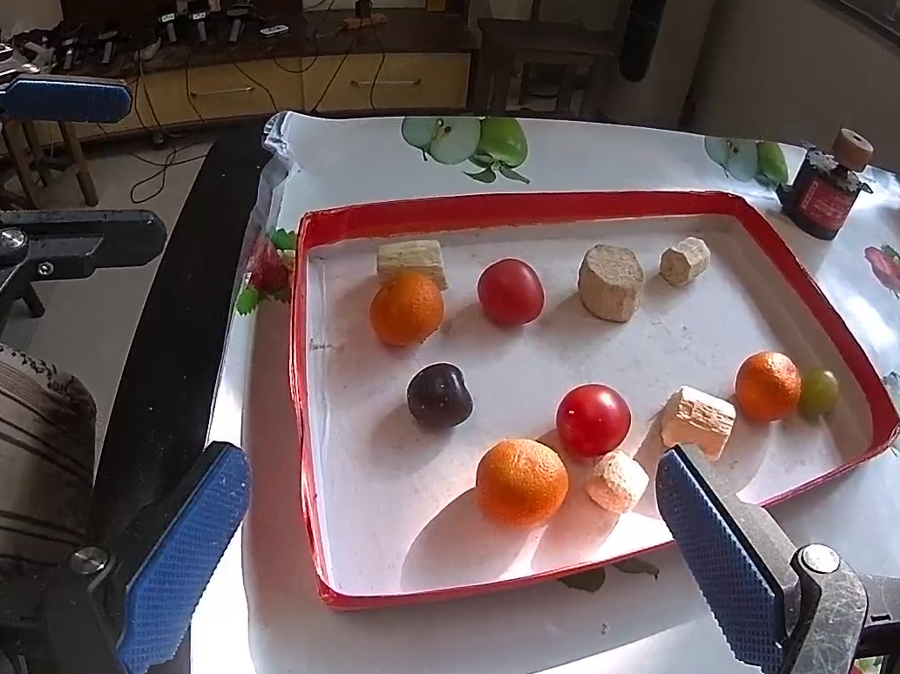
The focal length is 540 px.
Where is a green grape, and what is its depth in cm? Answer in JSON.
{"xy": [818, 391], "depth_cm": 23.4}
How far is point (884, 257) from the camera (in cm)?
36.8
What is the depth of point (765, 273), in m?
0.315
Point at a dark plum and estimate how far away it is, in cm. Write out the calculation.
Position in the image: (439, 393)
Edges: (425, 366), (450, 429)
Size in the image = sqrt((450 - 425)^2 + (429 - 366)^2) = 68 px
Real size ≈ 2.8 cm
Depth = focal length * real size / size in the image = 540 * 2.8 / 68 = 22.2 cm
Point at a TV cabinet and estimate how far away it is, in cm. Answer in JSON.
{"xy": [292, 87], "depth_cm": 165.4}
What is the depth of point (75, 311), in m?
1.199
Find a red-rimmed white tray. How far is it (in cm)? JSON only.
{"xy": [307, 439], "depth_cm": 20.0}
